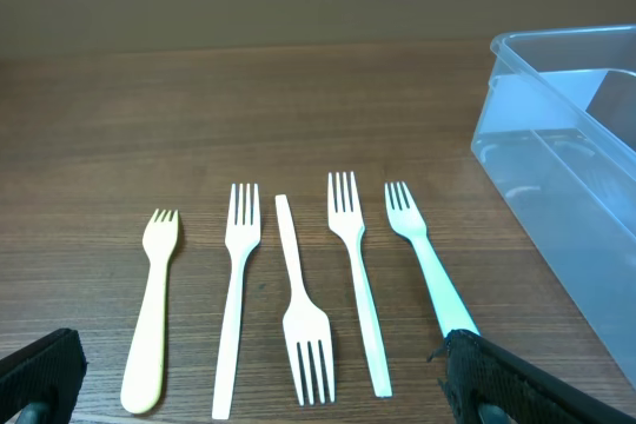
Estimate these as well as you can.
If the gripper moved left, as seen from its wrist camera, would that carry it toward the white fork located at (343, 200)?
no
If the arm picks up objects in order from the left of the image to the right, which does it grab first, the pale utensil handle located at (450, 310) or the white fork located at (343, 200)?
the white fork
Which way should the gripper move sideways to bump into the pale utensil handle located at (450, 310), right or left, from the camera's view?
right
